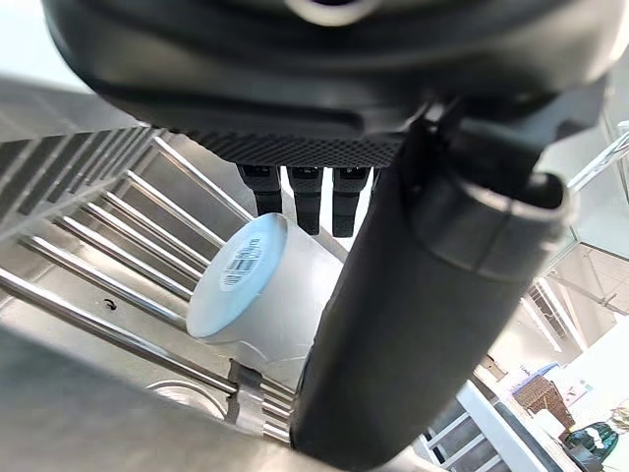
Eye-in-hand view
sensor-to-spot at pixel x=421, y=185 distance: 4.6 cm
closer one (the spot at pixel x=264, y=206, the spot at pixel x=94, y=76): the spot at pixel x=94, y=76
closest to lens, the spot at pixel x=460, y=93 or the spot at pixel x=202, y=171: the spot at pixel x=460, y=93
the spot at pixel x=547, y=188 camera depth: 4.7 cm
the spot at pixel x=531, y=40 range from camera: 3.7 cm
